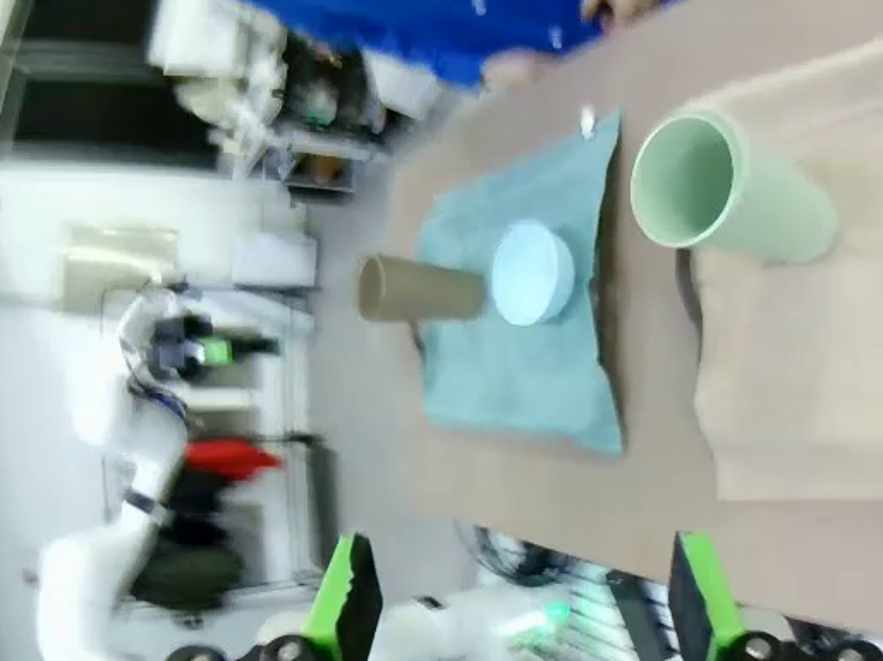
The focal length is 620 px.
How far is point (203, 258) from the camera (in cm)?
354.8
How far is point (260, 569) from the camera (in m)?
4.050
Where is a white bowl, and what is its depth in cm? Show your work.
Pixel: (531, 266)
Endpoints: (516, 323), (548, 228)
Size in pixels = √((548 − 516)² + (323 − 228)²) = 100 px
Actual size ≈ 11.1 cm
Distance from the camera = focal length × actual size / size in pixels = 620 × 11.1 / 100 = 68.8 cm
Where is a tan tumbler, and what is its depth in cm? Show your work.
Pixel: (397, 289)
Endpoints: (421, 263), (421, 318)
Size in pixels = 318 − 263 = 55 px
Actual size ≈ 7.3 cm
Distance from the camera = focal length × actual size / size in pixels = 620 × 7.3 / 55 = 82.3 cm
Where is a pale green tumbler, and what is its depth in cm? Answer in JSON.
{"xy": [706, 186], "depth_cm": 42.0}
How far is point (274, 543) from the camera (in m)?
4.102
